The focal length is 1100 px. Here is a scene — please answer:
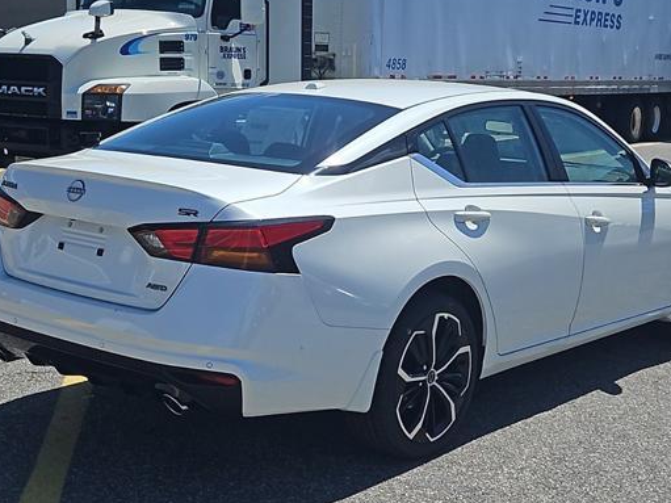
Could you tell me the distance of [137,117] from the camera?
11.1 metres

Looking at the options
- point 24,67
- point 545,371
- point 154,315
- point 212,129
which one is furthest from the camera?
point 24,67

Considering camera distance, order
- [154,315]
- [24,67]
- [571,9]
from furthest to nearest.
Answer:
[571,9] > [24,67] > [154,315]

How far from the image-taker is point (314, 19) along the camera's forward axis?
14.6 metres

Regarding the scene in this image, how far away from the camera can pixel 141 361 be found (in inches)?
158

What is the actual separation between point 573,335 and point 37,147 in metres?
7.48

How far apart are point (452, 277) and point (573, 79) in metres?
17.9

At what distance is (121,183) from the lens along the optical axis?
13.8ft

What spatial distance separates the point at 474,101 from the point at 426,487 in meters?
1.92

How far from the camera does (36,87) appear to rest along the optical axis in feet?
37.5

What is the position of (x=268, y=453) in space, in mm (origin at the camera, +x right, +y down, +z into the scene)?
(-283, 856, 4640)

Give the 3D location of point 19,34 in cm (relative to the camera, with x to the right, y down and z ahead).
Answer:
(-342, -234, 1204)

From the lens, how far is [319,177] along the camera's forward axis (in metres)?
4.36

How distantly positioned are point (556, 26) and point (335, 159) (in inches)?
673

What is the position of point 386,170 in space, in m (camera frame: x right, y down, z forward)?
(0.21, -0.34, 4.59)

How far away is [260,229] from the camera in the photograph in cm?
398

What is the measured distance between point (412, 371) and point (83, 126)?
749cm

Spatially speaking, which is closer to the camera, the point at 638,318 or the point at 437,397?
the point at 437,397

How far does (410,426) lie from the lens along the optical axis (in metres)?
4.54

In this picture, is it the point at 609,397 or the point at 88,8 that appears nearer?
the point at 609,397

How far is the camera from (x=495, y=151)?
526 cm

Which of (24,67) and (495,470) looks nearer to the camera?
(495,470)

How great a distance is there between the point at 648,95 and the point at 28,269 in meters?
24.1
